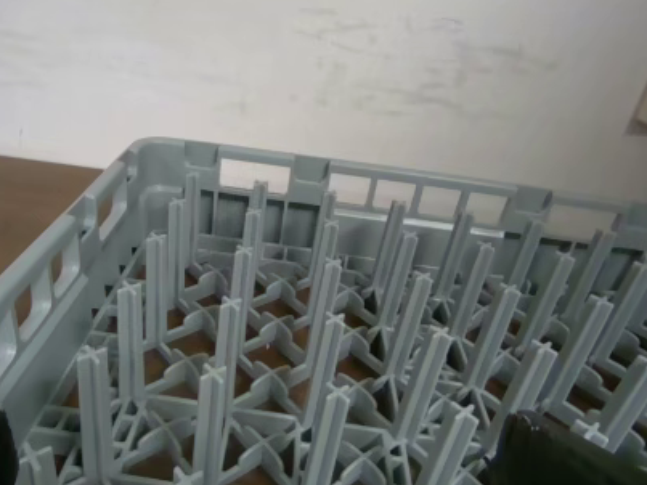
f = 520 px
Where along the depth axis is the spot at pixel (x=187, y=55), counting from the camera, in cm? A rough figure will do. About 56 centimeters
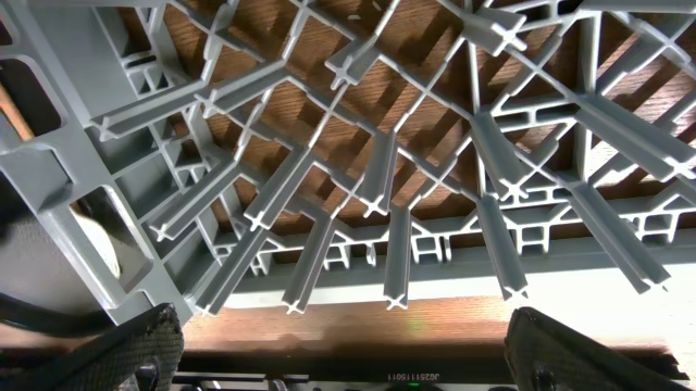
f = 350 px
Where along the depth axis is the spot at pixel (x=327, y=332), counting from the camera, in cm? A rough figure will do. About 33 centimeters
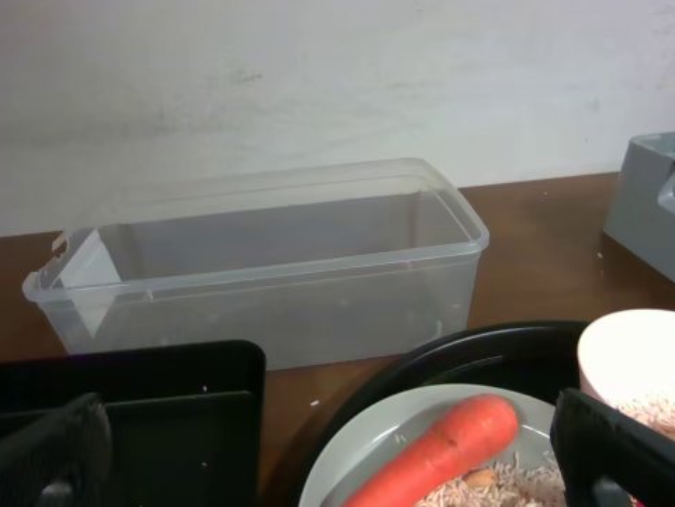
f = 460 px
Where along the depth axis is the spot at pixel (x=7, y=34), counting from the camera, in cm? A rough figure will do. About 49 centimeters
